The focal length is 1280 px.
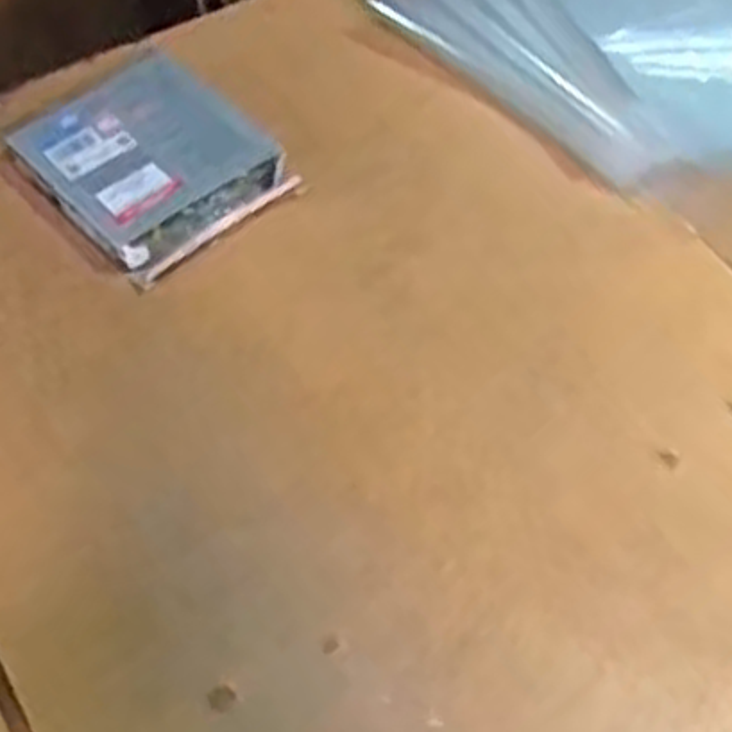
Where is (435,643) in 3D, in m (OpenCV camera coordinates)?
(0.036, 0.144, 0.663)

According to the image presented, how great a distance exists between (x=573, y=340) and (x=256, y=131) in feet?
0.85

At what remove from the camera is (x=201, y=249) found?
2.750ft

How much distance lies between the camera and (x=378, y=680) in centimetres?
65.1

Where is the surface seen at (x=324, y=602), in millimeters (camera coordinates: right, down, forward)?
(-22, 125, 677)

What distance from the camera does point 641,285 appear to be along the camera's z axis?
0.83 meters

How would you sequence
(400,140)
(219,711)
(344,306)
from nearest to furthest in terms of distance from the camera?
(219,711) → (344,306) → (400,140)

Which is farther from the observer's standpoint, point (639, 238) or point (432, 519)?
point (639, 238)

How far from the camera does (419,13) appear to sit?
3.136ft

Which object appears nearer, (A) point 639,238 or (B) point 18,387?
(B) point 18,387

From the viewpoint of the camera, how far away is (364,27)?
97.2cm

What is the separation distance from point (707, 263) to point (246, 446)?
0.32 m

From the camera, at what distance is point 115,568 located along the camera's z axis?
2.269 feet

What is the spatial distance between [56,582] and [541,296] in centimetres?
35.3

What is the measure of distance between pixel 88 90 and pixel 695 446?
49.0 cm

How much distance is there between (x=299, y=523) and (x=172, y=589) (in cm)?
7.8

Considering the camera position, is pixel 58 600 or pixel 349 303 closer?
pixel 58 600

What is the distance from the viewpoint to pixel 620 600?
2.227 feet

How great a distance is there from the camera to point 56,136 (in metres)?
0.88

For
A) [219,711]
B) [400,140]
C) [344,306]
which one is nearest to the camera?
[219,711]

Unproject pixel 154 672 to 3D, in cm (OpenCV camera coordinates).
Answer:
(-10.9, 15.8, 65.6)

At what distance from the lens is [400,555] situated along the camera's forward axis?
0.70 metres

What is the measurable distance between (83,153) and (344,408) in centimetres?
26.8
